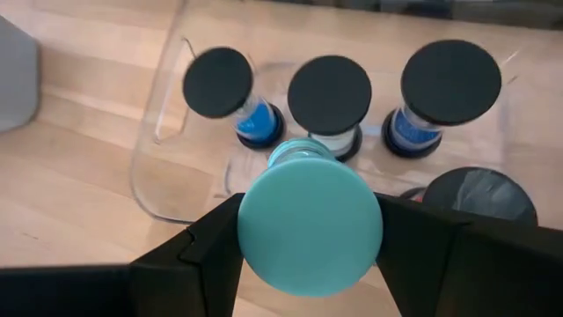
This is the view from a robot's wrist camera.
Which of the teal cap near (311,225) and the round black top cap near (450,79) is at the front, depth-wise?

teal cap

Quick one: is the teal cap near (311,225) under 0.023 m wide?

no

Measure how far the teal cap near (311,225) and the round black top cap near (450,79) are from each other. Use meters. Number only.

0.116

